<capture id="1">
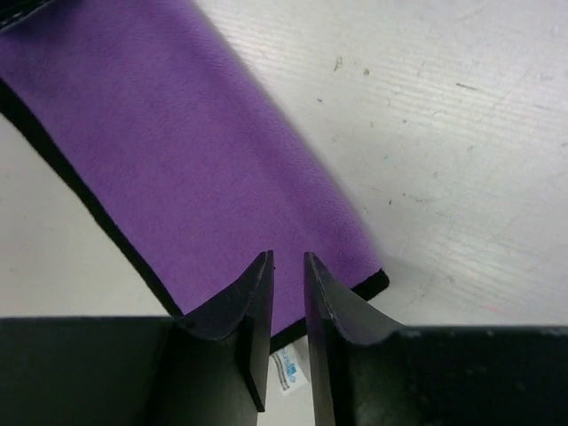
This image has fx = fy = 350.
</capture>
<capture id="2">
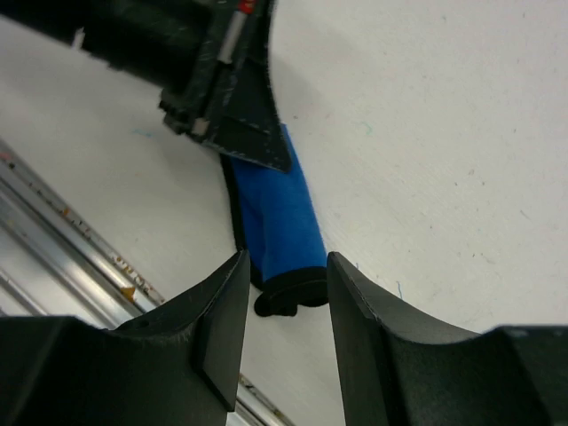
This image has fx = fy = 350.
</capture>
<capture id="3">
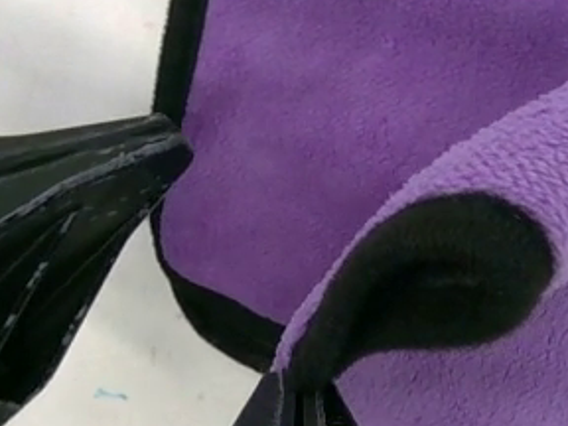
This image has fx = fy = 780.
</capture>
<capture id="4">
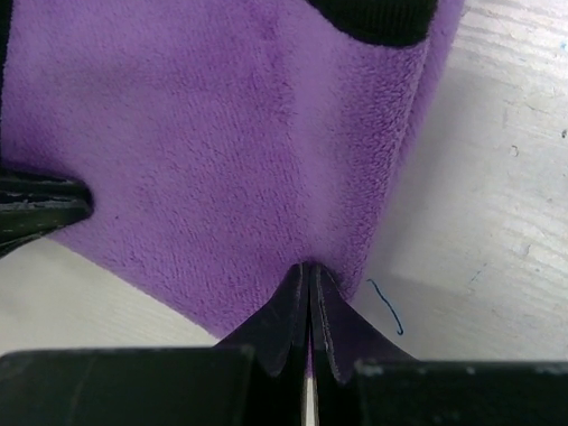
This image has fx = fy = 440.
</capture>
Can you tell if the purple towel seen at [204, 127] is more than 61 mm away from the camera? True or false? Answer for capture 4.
true
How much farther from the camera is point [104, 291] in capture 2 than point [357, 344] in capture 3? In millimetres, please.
148 mm
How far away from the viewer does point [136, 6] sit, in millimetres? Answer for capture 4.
around 144 mm
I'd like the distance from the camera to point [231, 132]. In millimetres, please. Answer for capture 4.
around 145 mm
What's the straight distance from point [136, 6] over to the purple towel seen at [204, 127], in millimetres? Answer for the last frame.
around 43 mm
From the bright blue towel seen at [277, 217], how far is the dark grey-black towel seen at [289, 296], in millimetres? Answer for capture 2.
around 56 mm
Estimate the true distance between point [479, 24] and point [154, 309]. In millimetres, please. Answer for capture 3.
around 152 mm
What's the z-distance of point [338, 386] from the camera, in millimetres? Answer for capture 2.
around 281 mm
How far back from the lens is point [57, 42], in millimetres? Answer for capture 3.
around 269 mm
